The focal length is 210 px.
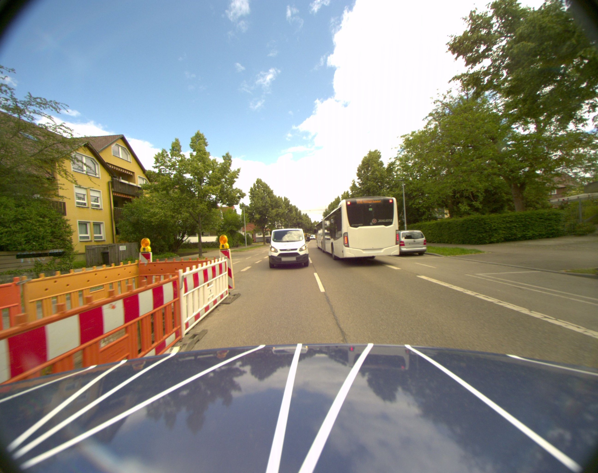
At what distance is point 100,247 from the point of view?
1471 centimetres

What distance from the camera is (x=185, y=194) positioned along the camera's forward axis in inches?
654

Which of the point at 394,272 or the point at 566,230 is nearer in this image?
the point at 394,272

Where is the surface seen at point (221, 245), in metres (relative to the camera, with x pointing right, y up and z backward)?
(-11.23, -0.97, -29.86)

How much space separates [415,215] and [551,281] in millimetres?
22305

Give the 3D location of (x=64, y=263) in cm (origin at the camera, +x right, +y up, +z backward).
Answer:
(-1093, -112, -972)

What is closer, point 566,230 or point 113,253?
point 113,253

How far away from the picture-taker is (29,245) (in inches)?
335

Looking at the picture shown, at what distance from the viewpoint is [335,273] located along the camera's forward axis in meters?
8.95

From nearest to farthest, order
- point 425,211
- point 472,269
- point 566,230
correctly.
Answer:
point 472,269, point 566,230, point 425,211

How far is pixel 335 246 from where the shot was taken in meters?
11.9

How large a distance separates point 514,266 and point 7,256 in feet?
63.4

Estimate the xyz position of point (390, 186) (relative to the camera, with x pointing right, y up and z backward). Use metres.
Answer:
(11.17, 6.45, -25.88)

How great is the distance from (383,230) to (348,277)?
2.36m

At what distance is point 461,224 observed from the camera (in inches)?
664

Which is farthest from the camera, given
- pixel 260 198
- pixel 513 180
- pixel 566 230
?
pixel 260 198

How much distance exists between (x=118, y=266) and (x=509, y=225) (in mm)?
26865

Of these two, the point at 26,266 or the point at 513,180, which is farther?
the point at 513,180

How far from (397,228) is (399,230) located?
0.24 ft

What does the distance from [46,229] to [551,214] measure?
94.8 feet

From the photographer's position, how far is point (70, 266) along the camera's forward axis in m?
9.91

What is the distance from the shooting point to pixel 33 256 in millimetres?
8678

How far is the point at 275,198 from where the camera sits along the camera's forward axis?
38.2m
